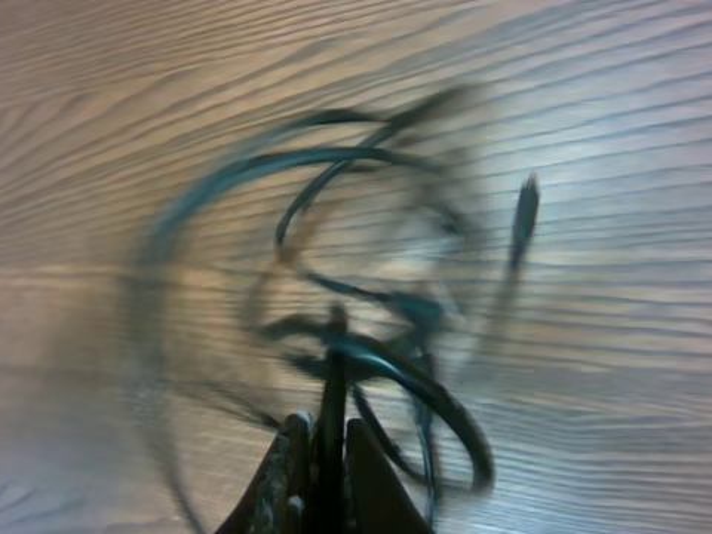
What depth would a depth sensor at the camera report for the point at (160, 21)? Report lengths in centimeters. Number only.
30.1

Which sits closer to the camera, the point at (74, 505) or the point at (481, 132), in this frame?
point at (481, 132)

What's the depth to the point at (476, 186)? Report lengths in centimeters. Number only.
23.5

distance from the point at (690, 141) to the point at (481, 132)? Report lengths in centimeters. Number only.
8.6

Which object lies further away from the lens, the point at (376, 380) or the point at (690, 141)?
point at (376, 380)

